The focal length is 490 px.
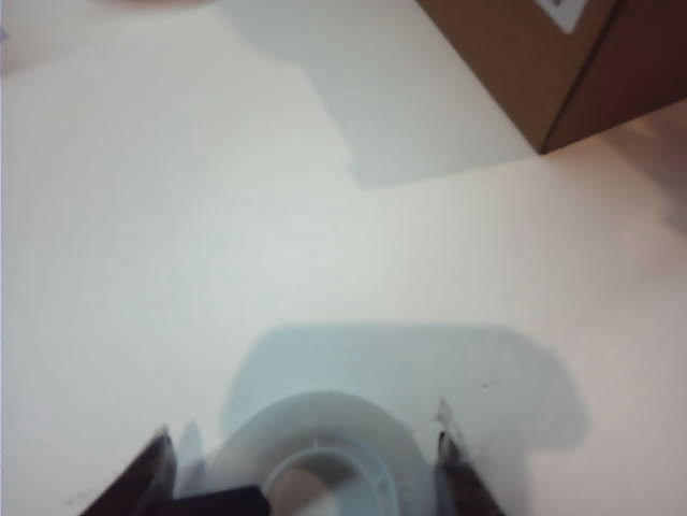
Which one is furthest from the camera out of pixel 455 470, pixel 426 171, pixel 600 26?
pixel 426 171

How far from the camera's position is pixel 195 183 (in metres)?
0.146

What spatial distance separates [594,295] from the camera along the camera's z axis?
0.427 feet

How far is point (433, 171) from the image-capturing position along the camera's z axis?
0.148 meters

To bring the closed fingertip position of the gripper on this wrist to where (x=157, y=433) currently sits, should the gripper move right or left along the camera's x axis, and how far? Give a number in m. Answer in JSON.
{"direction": "left", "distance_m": 0.036}

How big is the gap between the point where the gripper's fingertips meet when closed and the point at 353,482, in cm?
1.5

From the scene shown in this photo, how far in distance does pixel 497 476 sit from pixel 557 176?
8.8 cm

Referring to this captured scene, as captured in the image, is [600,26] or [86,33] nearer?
[600,26]

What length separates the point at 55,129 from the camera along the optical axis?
0.156 meters

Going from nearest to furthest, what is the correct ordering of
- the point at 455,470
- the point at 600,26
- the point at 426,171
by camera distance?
the point at 455,470 → the point at 600,26 → the point at 426,171

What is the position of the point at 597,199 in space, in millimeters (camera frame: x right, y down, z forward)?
(72, -18, 144)

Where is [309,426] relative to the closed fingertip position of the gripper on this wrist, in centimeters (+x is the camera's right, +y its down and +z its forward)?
(0.0, -0.1, 1.2)

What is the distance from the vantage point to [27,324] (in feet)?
0.415

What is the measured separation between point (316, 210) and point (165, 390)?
0.204 feet

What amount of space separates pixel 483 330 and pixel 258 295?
0.060 meters

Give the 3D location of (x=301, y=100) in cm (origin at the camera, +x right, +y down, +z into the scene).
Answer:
(-1.7, -5.2, 16.1)

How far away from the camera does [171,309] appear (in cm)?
12.8

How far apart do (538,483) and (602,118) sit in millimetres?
105

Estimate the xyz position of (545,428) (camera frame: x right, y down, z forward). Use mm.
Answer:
(45, 40, 115)

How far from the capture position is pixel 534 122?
146 millimetres

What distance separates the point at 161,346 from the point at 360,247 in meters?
0.058

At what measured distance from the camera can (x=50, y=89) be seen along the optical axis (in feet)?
0.537

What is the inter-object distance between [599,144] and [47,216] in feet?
0.548

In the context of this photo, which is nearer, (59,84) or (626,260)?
(626,260)

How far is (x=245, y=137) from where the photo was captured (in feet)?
0.507

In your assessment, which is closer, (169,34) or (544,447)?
(544,447)
